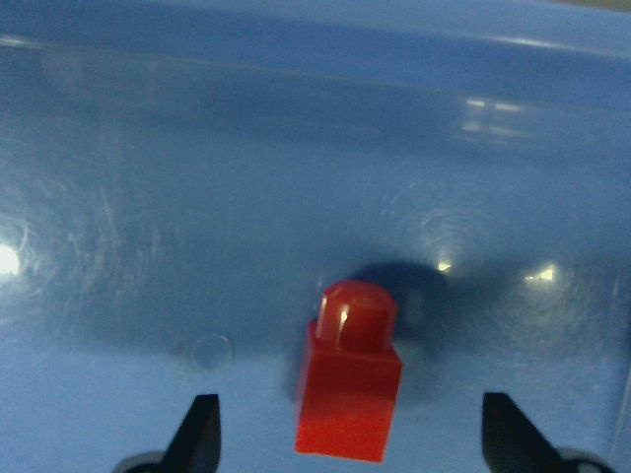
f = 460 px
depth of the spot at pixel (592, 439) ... 19.5 cm.
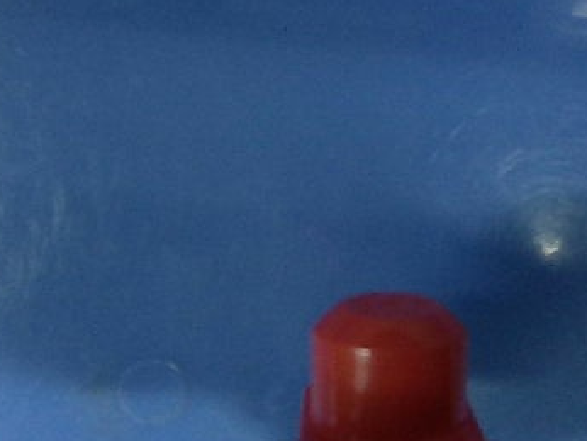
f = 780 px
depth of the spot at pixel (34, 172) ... 18.3 cm.
